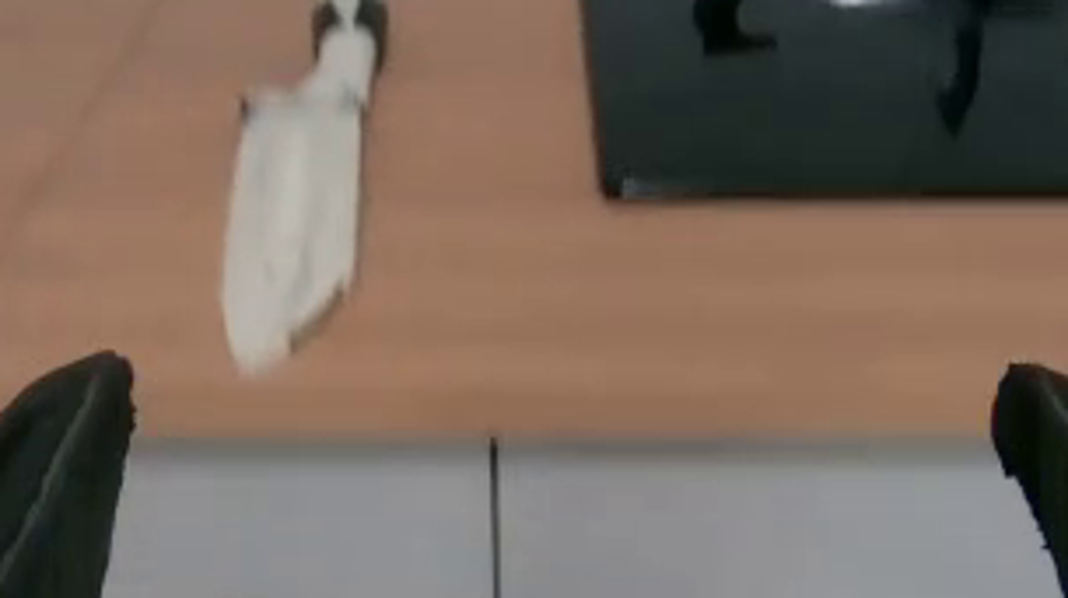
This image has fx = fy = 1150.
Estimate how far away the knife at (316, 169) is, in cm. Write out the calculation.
Physical span ≈ 4.2 cm
Edge pixels: (237, 159), (362, 175)
Span in the image = √((362 − 237)² + (175 − 159)²) = 126 px
Depth = focal length × physical span ÷ span in the image = 1150 × 4.2 ÷ 126 = 38.3 cm
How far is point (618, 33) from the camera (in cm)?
44.1
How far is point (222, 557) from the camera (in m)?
0.40
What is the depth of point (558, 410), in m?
0.32
